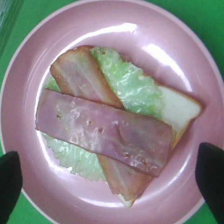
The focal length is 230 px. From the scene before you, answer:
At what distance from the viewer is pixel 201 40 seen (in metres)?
0.201

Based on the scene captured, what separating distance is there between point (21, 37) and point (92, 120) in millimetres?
132

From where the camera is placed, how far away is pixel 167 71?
0.204 metres

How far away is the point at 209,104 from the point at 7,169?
5.96 inches

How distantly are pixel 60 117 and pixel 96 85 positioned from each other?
0.045 meters

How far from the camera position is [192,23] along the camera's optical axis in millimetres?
202

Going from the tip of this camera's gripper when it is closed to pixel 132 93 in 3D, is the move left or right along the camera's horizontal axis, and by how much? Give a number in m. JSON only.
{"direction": "right", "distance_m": 0.021}

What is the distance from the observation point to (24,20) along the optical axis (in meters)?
0.250

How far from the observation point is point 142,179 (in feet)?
0.620

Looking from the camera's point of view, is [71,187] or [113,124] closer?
[113,124]

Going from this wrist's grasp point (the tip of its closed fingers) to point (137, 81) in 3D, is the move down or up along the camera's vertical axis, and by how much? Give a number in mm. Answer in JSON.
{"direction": "up", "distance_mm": 52}

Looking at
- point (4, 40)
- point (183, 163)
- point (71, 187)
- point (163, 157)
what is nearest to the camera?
point (163, 157)

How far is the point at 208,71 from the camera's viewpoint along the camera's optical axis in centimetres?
17.7

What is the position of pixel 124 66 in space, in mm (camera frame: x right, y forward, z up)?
(11, 197, 39)

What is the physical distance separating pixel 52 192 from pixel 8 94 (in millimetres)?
107

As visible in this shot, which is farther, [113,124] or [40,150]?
[40,150]

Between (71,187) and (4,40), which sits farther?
(4,40)

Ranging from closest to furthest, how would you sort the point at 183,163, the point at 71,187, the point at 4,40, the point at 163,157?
the point at 163,157
the point at 183,163
the point at 71,187
the point at 4,40

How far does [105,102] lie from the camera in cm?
19.9

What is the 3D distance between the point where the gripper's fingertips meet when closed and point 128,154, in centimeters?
7.1

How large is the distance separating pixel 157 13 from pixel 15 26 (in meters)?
0.160

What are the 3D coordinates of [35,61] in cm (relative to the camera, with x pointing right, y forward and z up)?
(-7.7, 23.0, 5.1)

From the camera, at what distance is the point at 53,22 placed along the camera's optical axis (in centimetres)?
20.8

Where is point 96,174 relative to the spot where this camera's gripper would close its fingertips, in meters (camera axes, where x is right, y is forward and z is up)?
(-0.010, 0.092, -0.030)

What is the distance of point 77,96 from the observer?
205mm

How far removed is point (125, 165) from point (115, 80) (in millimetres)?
72

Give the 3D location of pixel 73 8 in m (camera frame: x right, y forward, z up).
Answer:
(-0.034, 0.200, 0.090)
